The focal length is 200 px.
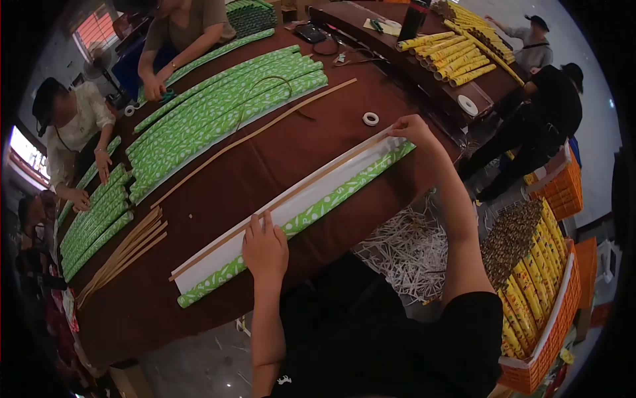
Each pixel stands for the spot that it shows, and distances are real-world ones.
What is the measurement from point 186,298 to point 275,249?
0.796 feet

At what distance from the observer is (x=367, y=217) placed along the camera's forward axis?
42.7cm

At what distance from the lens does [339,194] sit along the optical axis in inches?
16.57

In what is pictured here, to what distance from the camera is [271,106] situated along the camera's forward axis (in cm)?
51.5

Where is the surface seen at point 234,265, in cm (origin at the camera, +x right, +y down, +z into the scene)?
(-16.5, 13.0, 36.5)

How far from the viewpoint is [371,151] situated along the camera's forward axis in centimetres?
47.6

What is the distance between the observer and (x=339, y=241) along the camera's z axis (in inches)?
16.36

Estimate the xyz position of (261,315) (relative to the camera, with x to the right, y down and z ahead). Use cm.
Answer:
(-10.2, 21.1, 31.6)

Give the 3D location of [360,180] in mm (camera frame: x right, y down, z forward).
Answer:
(91, -42, 432)

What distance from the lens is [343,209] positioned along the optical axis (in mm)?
422

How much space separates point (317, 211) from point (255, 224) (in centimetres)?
12.7

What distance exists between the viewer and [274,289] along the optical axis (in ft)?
1.104

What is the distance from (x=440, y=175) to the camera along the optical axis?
0.361 metres

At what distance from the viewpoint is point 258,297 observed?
0.328 m
